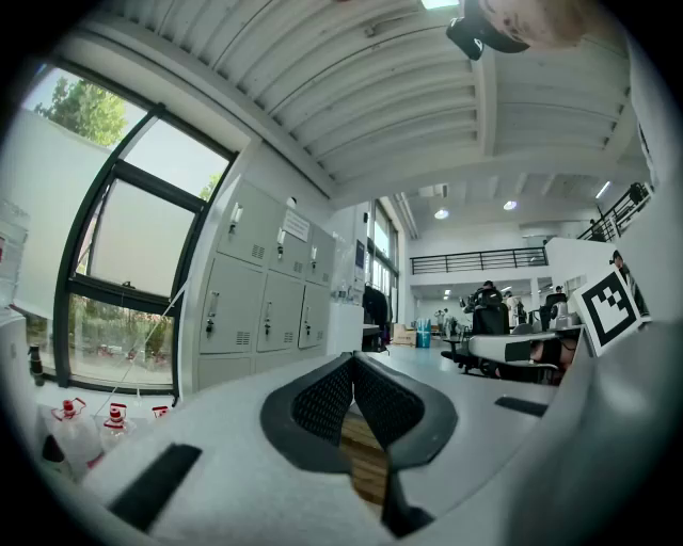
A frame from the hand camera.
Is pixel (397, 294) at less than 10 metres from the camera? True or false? True
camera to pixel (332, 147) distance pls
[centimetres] 154 centimetres
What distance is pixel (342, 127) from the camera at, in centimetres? 129 centimetres
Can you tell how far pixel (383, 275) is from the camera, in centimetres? 474 centimetres
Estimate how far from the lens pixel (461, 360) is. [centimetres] 160 centimetres
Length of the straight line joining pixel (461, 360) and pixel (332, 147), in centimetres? 297 centimetres
